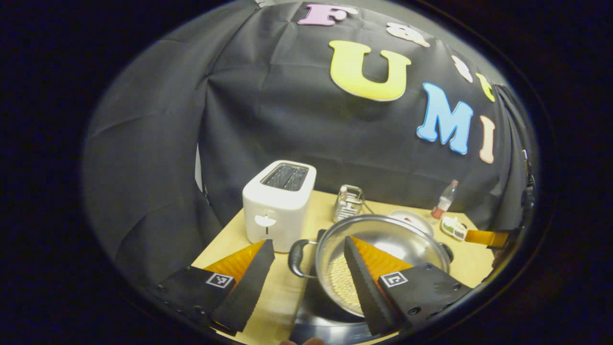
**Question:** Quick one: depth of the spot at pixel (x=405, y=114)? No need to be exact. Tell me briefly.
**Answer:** In this image, the depth of the spot at pixel (x=405, y=114) is roughly 48 cm.

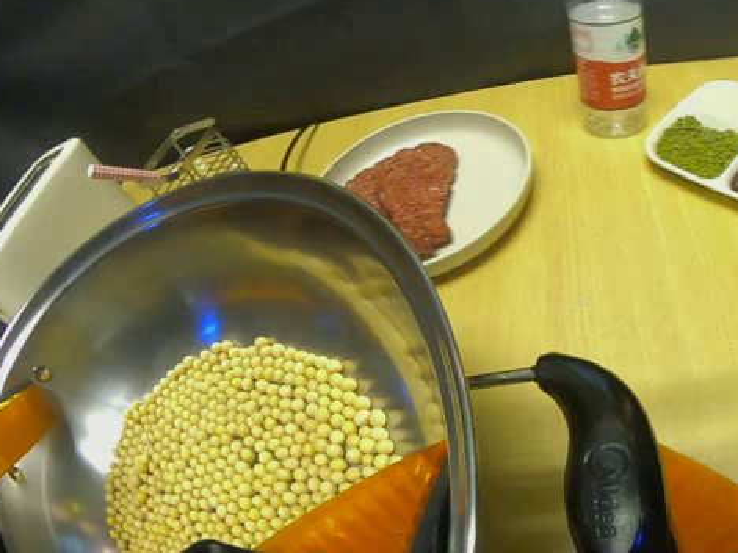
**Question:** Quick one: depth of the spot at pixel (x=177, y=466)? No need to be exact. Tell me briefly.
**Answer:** In this image, the depth of the spot at pixel (x=177, y=466) is roughly 22 cm.

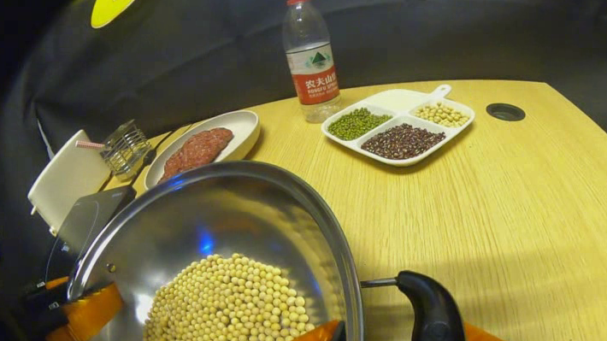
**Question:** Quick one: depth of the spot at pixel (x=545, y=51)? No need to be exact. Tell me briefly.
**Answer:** In this image, the depth of the spot at pixel (x=545, y=51) is roughly 31 cm.

